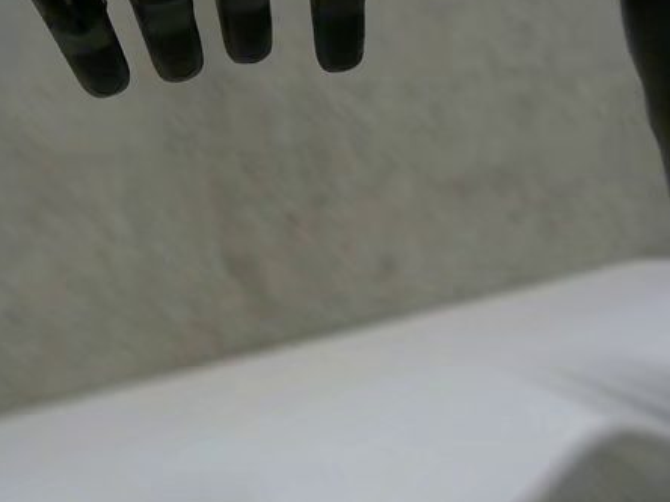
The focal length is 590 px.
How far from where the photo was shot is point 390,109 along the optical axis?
2.406 ft

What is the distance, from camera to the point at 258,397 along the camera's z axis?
22.71 inches

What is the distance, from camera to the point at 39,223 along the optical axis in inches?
24.22

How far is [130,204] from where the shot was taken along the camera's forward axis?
64.3cm

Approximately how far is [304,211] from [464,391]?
0.969ft

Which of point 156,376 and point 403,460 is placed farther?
point 156,376

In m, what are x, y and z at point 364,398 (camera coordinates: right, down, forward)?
(0.027, 0.134, 0.537)

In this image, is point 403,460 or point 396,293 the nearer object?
point 403,460

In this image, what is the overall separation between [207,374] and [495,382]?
0.31 metres

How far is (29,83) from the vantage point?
0.60m

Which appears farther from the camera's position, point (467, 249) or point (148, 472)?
point (467, 249)

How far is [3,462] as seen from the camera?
51.6 cm

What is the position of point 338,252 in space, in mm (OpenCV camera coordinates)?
(5, 2, 731)

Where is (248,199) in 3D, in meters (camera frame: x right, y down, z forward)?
(-0.099, -0.059, 0.686)

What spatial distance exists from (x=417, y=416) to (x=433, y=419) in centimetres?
1.6

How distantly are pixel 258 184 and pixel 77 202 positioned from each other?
0.19m

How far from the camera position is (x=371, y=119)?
727 millimetres

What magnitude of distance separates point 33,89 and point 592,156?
0.72 metres

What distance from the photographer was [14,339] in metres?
0.62

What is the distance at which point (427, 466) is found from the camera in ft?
1.34

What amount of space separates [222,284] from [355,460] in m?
0.31
